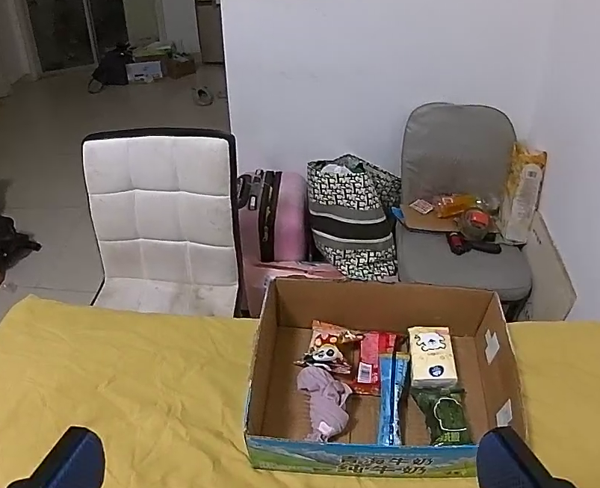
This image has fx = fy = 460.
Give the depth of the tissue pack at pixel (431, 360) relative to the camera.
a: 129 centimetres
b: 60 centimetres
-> b: 60 centimetres
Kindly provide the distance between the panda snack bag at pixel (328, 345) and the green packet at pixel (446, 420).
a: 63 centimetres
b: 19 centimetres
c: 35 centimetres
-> b: 19 centimetres
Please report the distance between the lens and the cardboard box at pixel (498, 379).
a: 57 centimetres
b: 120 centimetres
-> a: 57 centimetres
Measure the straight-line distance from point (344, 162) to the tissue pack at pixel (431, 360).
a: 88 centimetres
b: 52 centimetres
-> a: 88 centimetres
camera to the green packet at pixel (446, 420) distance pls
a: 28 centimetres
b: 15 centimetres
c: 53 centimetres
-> c: 53 centimetres
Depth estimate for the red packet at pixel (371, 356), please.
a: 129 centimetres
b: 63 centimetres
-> b: 63 centimetres
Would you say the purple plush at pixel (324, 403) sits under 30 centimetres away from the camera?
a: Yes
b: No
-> b: No
